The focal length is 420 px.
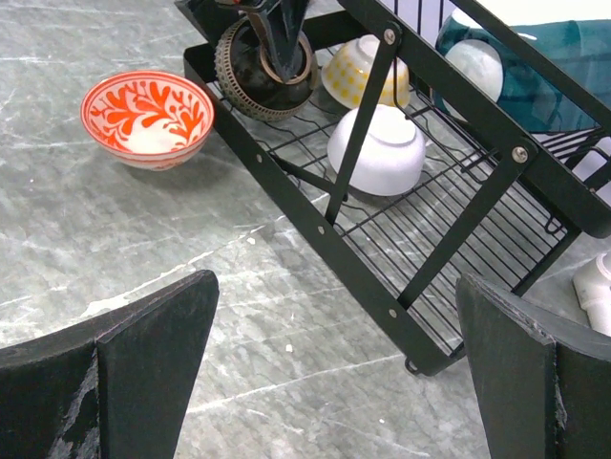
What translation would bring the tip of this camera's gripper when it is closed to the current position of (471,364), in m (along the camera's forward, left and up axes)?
(-0.023, -0.041, -0.025)

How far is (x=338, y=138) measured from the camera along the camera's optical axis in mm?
430

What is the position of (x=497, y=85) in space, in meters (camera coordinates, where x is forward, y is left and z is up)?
(0.197, -0.096, 0.072)

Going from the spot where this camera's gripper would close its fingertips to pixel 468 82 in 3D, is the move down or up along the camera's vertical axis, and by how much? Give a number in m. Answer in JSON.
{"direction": "up", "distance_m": 0.092}

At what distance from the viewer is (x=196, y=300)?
0.136 metres

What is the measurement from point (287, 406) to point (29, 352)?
0.283 meters

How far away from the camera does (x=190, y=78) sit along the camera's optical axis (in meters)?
0.467

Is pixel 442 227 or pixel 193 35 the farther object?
pixel 193 35

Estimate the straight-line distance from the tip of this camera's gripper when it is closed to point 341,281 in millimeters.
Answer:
259

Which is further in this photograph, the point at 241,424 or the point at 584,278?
the point at 584,278

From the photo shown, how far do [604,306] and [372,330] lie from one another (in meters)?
0.259

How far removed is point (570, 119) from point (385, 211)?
0.271m

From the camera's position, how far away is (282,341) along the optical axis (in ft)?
1.196

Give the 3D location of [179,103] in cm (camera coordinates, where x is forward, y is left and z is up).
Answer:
(45.2, 13.2, 13.2)

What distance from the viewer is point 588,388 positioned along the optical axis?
0.061 meters

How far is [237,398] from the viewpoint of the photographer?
1.096 feet

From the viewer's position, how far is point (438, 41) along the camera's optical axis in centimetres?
22.3

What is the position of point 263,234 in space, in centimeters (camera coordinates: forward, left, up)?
(42.1, 4.0, -0.5)

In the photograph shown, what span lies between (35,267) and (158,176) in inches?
5.24

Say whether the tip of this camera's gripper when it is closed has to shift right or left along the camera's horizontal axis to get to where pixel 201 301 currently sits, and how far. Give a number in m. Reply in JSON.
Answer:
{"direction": "left", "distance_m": 0.045}

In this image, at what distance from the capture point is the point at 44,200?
1.325 feet

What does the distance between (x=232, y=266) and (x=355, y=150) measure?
6.81 inches

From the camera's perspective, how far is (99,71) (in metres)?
0.509

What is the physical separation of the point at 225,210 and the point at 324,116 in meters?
0.194

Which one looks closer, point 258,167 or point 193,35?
point 258,167

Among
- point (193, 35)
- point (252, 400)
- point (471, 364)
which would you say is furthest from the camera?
point (193, 35)

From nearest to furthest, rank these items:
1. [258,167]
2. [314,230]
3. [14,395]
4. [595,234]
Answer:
1. [14,395]
2. [595,234]
3. [314,230]
4. [258,167]
